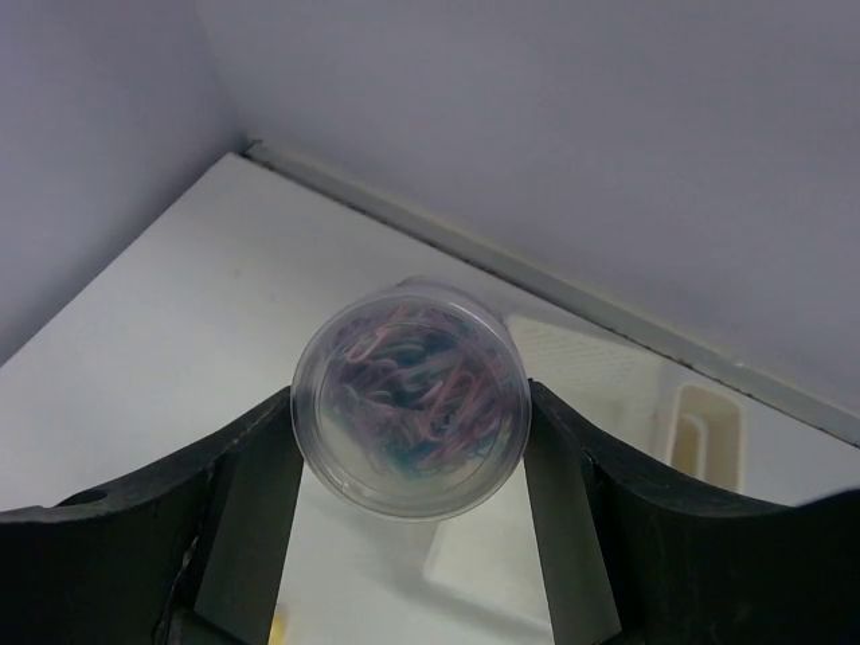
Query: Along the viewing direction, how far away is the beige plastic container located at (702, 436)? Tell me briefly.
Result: Approximately 358 millimetres.
